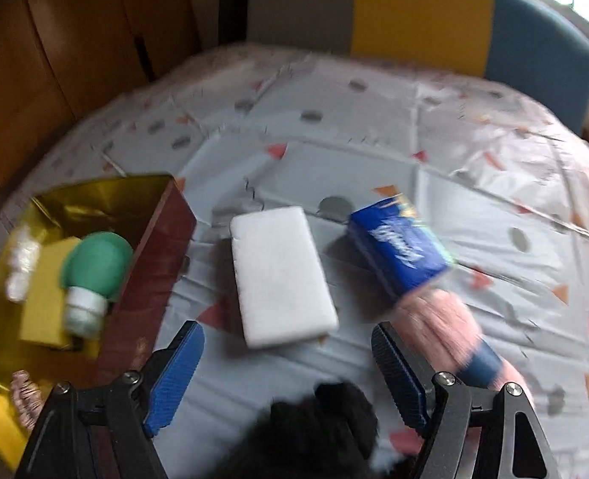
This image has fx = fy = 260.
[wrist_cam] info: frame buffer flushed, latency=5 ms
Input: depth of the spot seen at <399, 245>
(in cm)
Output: 16.7 centimetres
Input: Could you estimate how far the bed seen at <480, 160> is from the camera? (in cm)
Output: 26.6 centimetres
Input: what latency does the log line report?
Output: the log line reports a latency of 5 ms.
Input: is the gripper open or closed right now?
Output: open
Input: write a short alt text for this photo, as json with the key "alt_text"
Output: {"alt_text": "gripper view of a white block-shaped item, a blue and white item and an open box of things on a patterned cloth"}
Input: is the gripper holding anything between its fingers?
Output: no, nothing
